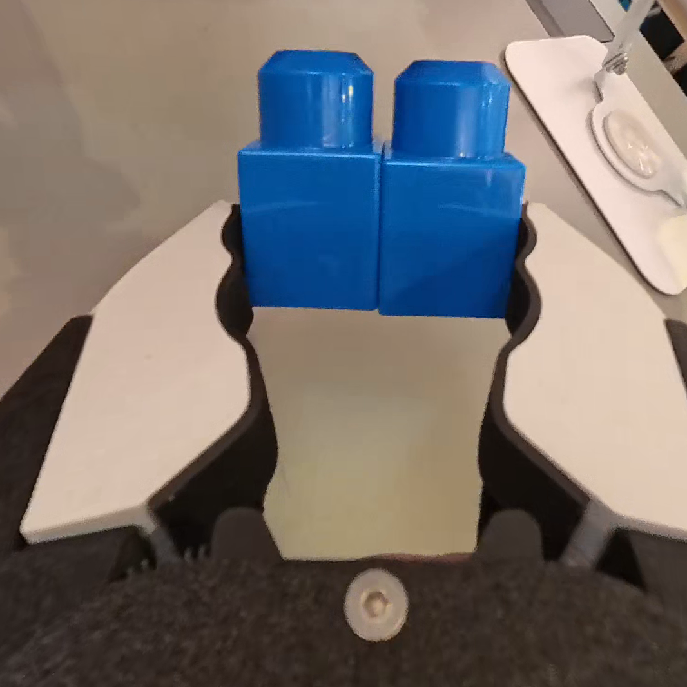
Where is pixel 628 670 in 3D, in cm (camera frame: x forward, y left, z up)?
(5.0, -2.5, -2.7)

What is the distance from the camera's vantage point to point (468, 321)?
0.267 metres

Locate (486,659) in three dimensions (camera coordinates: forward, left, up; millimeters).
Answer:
(51, -13, -27)

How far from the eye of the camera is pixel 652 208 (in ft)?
1.223

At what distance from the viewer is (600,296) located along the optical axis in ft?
0.298

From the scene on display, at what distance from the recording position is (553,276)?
95mm

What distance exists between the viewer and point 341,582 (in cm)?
5.7

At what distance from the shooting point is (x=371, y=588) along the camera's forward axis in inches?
2.25

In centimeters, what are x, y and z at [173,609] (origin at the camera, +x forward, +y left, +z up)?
(5.6, 1.5, -2.3)

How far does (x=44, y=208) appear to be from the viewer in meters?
0.195

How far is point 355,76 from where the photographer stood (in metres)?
0.102

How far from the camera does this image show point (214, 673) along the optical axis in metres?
0.052
